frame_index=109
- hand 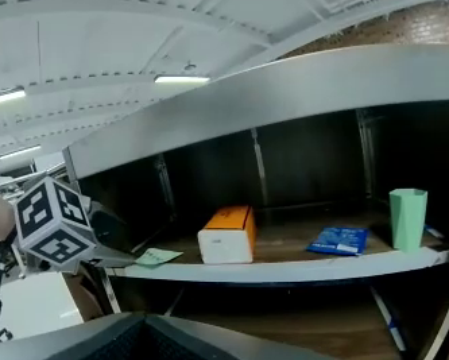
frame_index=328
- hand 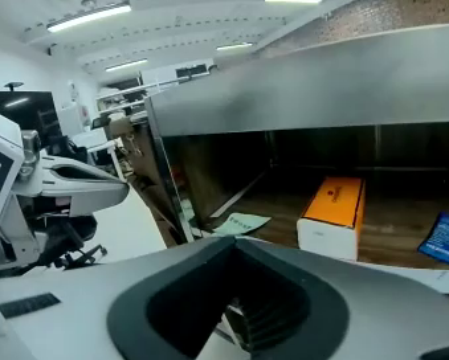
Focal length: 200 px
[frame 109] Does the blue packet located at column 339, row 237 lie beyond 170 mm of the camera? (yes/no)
Yes.

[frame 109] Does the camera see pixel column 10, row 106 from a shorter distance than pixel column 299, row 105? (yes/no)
No.

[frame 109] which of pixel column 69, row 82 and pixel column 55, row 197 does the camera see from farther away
Pixel column 69, row 82.

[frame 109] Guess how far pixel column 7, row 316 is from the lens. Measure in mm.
893 mm.

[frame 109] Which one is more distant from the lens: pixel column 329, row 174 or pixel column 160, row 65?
Pixel column 160, row 65.

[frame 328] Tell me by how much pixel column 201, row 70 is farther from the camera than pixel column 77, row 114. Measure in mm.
1680 mm.

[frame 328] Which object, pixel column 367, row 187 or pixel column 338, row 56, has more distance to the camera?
Pixel column 367, row 187.

